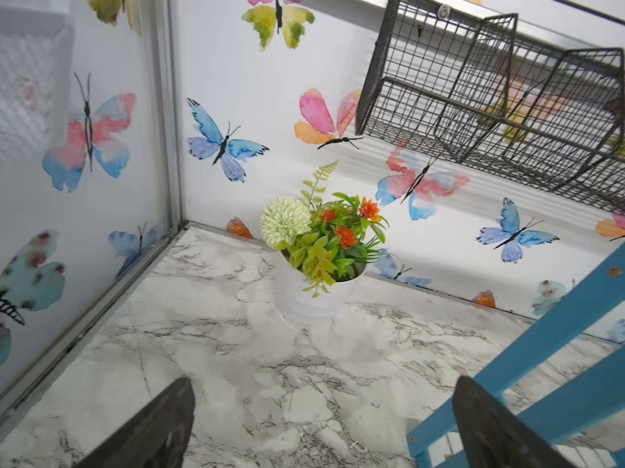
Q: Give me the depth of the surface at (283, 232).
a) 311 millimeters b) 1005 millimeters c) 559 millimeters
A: a
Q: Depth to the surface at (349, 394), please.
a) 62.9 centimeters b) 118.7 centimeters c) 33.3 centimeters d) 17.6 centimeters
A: c
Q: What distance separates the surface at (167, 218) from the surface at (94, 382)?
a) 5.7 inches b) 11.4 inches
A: b
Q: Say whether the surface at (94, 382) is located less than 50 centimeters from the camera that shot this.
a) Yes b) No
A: a
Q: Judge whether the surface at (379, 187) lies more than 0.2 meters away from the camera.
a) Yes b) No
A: a
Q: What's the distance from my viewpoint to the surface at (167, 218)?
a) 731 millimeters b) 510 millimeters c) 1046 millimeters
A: b
